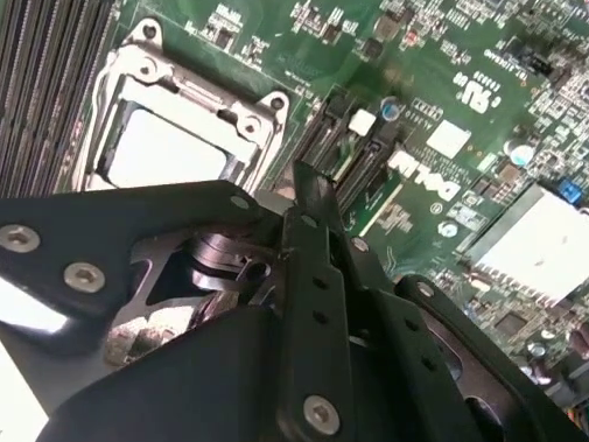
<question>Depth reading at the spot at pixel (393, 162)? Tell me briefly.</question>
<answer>Somewhere near 174 mm.</answer>
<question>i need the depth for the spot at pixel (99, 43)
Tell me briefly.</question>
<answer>Its depth is about 174 mm.</answer>
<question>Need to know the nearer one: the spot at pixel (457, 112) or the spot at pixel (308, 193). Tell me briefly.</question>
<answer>It's the spot at pixel (308, 193).</answer>
